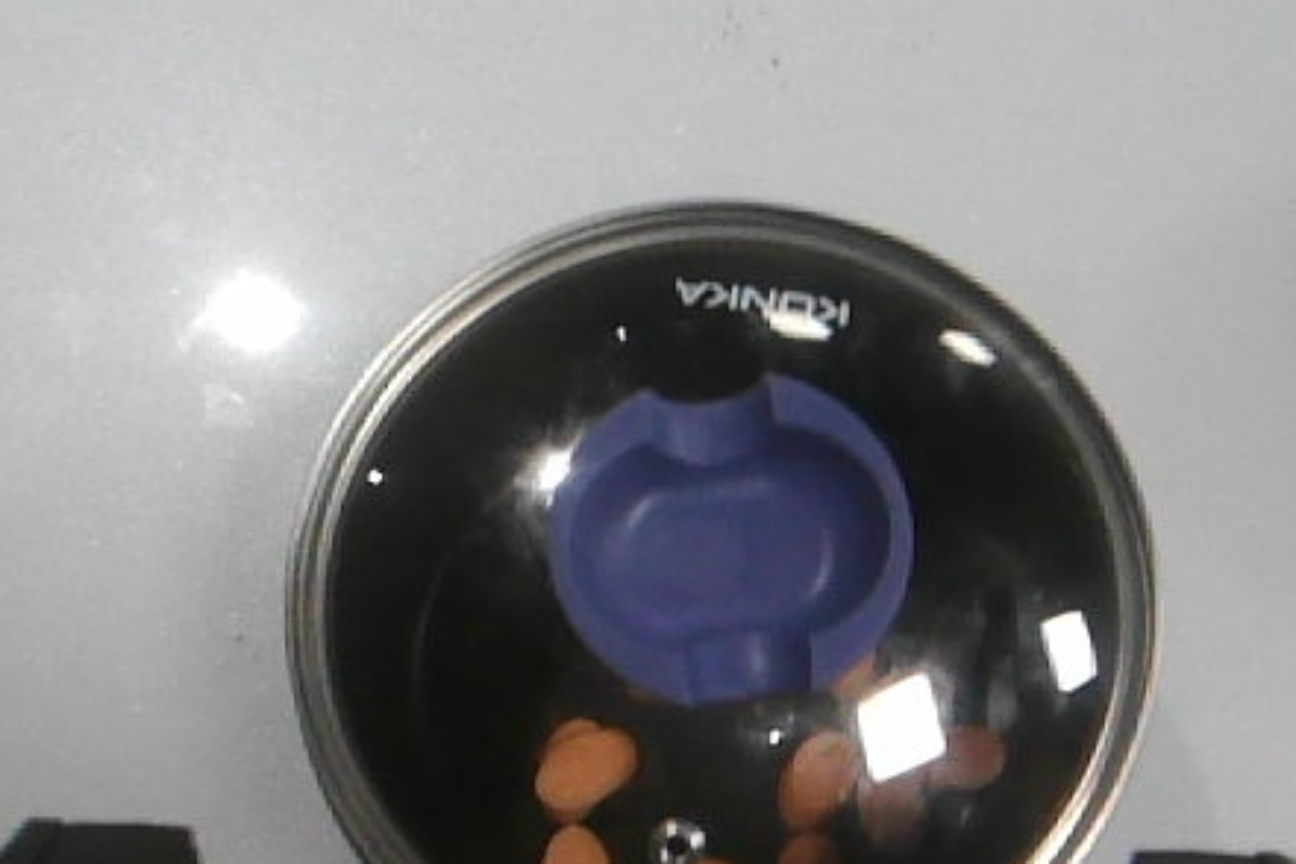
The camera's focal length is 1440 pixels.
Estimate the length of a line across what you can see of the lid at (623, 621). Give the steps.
Real span ≈ 17.0 cm
Opposite edges: (292, 621), (1150, 621)
Span in pixels = 1150 - 292 = 858 px
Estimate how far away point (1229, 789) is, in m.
0.361
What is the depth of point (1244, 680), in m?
0.367
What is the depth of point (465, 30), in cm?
41.5
